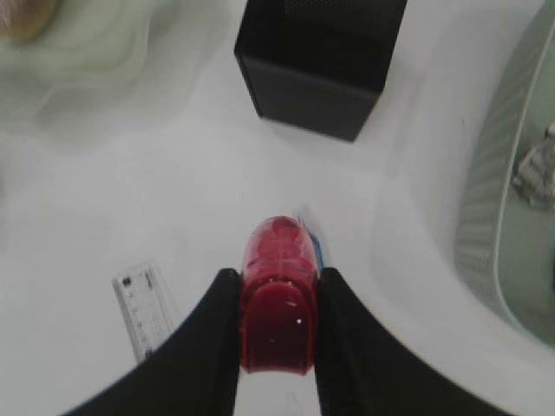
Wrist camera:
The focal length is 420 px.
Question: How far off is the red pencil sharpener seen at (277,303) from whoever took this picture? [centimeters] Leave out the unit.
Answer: 10.2

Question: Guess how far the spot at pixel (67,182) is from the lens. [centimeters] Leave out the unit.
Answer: 31.2

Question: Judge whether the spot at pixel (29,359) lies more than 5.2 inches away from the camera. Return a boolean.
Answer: true

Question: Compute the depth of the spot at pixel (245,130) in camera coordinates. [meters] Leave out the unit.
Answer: 0.307

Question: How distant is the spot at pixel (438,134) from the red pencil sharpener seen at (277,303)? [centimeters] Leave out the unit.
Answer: 23.6

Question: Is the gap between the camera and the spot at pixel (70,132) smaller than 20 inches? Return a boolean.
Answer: true

